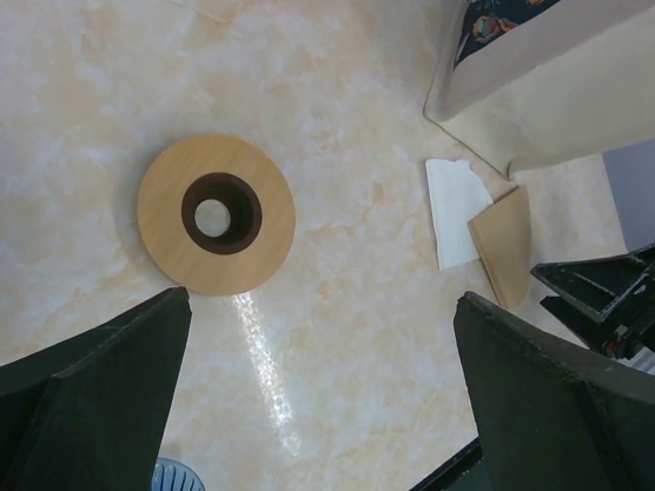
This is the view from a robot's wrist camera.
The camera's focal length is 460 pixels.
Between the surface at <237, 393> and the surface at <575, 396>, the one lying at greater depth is the surface at <237, 393>.
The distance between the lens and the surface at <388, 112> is 464mm.
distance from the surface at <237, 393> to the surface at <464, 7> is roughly 466mm
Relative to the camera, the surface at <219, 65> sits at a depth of 373mm.
